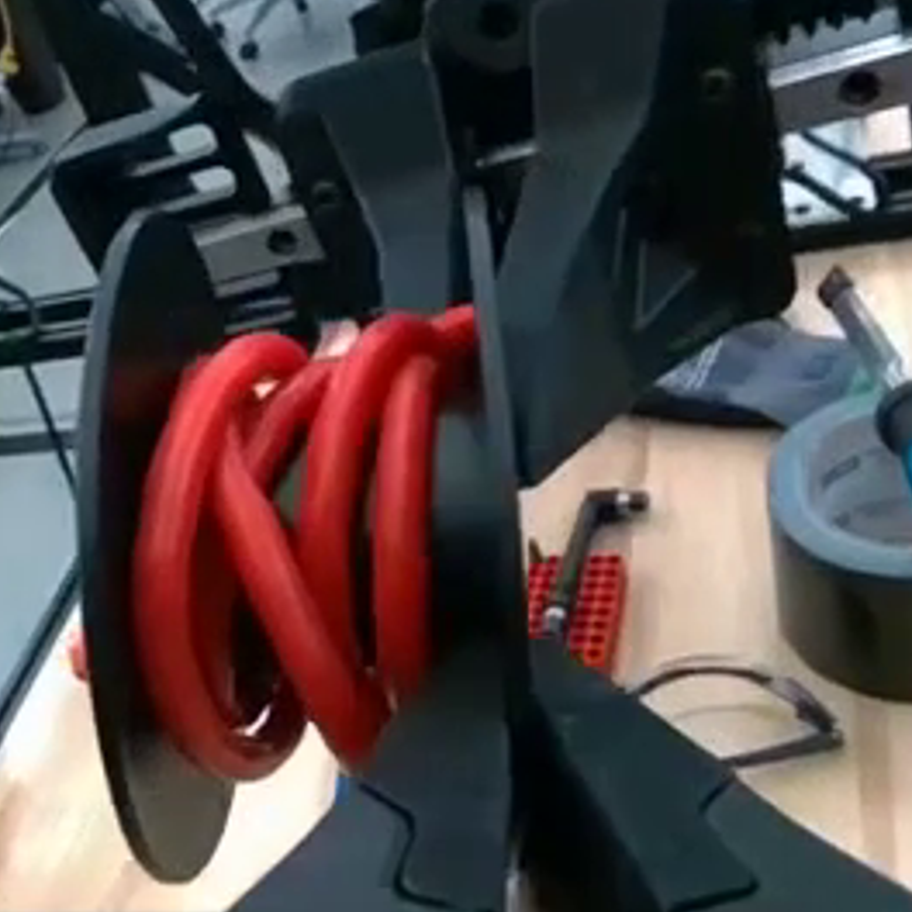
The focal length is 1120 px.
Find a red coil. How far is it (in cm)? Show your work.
Pixel: (219, 564)
Endpoints: (254, 778), (318, 362)
Apparent span = √((318 − 254)² + (778 − 362)²) = 421 px
Real span ≈ 4.6 cm
Depth = focal length × real span ÷ apparent span = 1120 × 4.6 ÷ 421 = 12.2 cm
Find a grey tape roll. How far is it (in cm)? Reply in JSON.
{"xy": [886, 630], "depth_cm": 41.0}
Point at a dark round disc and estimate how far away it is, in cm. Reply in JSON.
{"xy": [157, 319], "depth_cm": 13.0}
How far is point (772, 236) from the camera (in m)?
0.173
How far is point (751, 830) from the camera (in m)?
0.067
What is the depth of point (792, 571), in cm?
43.0
